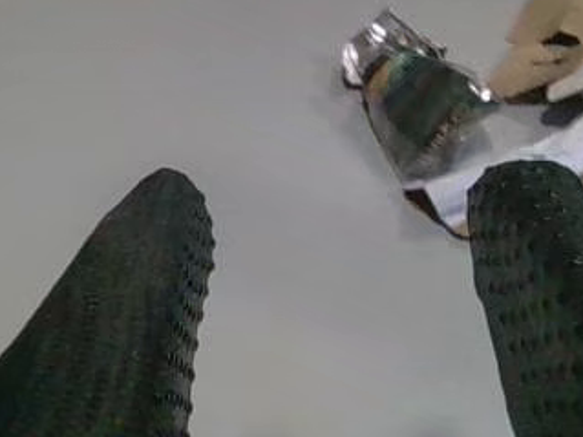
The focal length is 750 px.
Depth of point (x=430, y=138) from the viewer?
Approx. 310 mm
From this vantage point, how far off is the wrapper at (x=417, y=92)?
Approx. 326 mm
Calculate the distance from point (x=28, y=383) to the wrapper at (x=417, y=92).
Approx. 282 mm
In terms of distance to the camera, which is greater: point (x=417, y=240) or point (x=125, y=395)?
Point (x=417, y=240)
Next, the distance between point (x=81, y=101) and point (x=417, y=240).
Approx. 215 mm
How far is point (x=28, y=383) from where the picture was taken?
Approx. 64 mm
Estimate depth: point (x=81, y=101).
Approx. 408 mm
Point (x=132, y=291) is how far from the camera?
Approx. 72 mm
